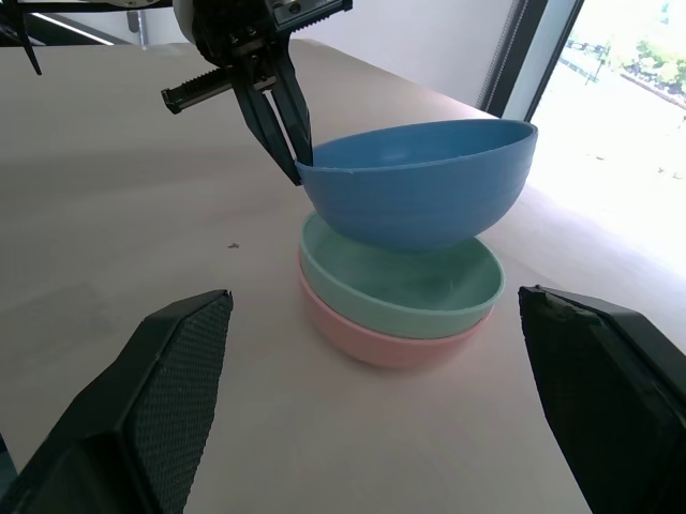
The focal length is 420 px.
In camera coordinates, pixel (644, 244) has a depth of 47.9 cm.
The distance between the lens and pixel (173, 462) is 6.6 cm.
Of pixel (576, 196) and pixel (612, 313), the more distant from the viewpoint is pixel (576, 196).
When pixel (214, 301) and pixel (253, 259) are compared by distance to the camera, the closer is pixel (214, 301).
Measured from the camera, pixel (428, 303) is 30.4 cm away.
